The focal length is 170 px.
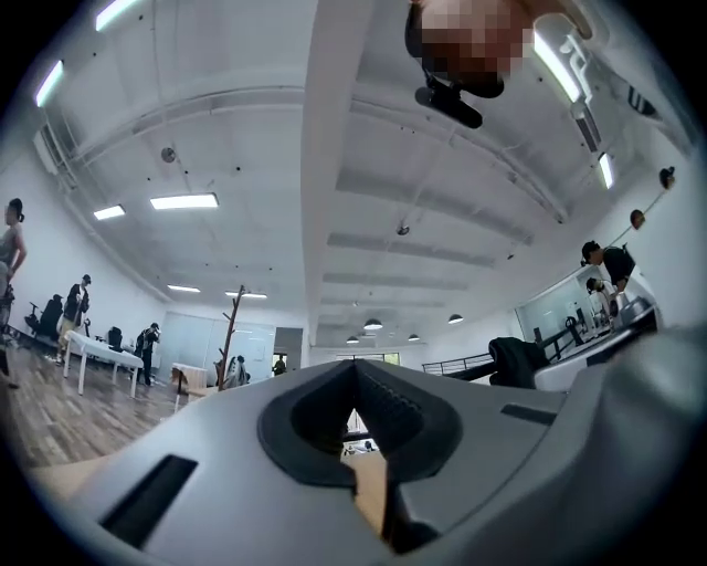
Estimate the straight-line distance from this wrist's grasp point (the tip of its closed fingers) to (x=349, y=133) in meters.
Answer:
2.602

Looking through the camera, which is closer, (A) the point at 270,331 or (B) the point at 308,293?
(B) the point at 308,293

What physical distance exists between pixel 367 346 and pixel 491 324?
5.370 meters

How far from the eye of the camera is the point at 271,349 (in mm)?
4656

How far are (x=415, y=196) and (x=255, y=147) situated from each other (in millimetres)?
2596

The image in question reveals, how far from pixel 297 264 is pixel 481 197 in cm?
454.5

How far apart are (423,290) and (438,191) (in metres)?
3.893

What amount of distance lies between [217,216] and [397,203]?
3.582 meters

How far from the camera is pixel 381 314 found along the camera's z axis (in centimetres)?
718.3

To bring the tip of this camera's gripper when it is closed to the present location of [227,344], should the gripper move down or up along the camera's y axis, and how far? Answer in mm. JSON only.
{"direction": "down", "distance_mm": 422}

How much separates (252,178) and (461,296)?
7911 mm

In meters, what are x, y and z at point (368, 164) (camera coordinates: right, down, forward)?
(0.243, -1.745, 2.198)

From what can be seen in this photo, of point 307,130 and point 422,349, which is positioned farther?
point 422,349

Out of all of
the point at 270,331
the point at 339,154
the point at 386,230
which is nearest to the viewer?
the point at 339,154

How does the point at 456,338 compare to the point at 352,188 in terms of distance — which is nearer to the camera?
the point at 352,188

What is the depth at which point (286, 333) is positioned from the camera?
514.3cm

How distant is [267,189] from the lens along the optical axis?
2.439m

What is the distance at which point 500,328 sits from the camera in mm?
4898

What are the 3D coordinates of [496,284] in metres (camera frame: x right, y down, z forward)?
(5.314, 0.151, 5.026)

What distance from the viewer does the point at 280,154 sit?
195.6cm

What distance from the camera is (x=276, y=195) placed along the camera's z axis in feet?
8.411

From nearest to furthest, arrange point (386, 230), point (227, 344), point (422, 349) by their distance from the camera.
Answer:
point (227, 344), point (386, 230), point (422, 349)

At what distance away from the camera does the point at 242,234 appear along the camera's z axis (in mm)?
3276

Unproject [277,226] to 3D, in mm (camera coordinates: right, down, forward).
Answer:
(-1533, -1126, 3188)

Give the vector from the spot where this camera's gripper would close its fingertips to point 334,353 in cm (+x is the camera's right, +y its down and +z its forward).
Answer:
(-81.7, 321.0, 699.8)

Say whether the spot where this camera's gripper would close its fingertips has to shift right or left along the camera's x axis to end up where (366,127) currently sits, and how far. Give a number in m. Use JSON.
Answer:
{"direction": "right", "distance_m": 0.173}

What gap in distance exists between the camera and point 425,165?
2.163 meters
